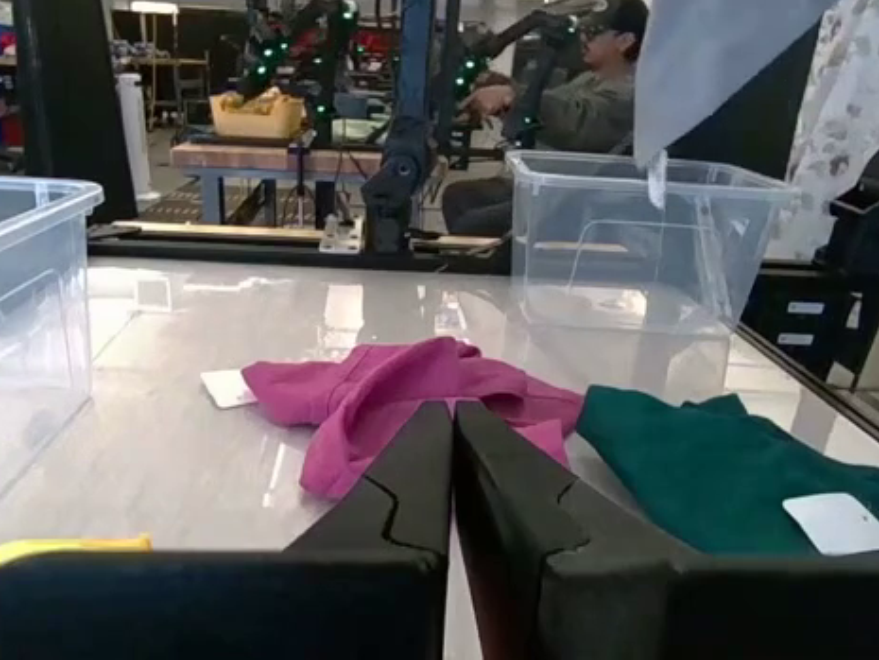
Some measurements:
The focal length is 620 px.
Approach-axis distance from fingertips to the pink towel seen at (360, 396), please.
It's 223 mm.
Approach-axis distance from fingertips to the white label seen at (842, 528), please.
It's 178 mm.
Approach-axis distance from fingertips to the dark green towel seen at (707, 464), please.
It's 222 mm.
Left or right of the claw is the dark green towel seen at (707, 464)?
Right, no doubt.
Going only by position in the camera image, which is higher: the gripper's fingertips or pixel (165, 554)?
The gripper's fingertips are higher in the camera image.
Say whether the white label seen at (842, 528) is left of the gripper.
No
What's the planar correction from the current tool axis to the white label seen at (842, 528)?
It's 232 mm right and 162 mm down in the gripper's frame.
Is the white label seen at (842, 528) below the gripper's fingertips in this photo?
Yes.
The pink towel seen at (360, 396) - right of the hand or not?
No
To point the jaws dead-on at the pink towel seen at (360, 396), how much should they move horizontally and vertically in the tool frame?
To center the pink towel seen at (360, 396) on the tool axis, the gripper moves 34 mm left and 104 mm down.
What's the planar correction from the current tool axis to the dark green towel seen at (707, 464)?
You'd move 176 mm right and 149 mm down.
